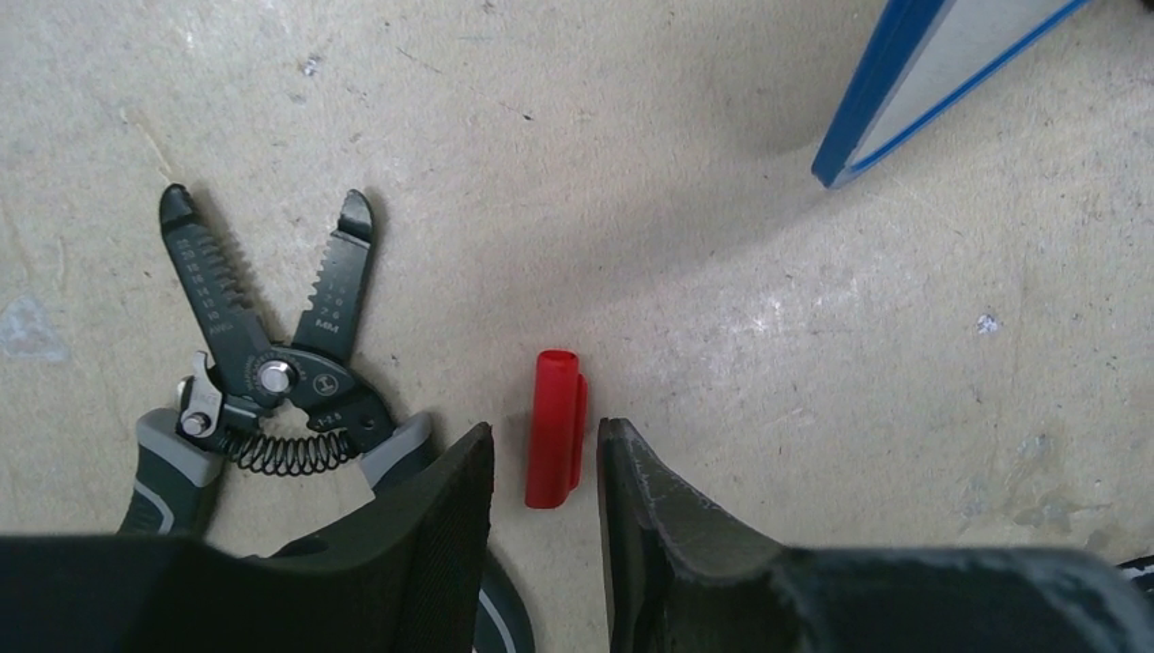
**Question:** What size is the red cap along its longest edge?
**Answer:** 43 millimeters

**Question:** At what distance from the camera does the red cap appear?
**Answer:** 150 millimeters

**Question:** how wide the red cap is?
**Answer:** 14 millimeters

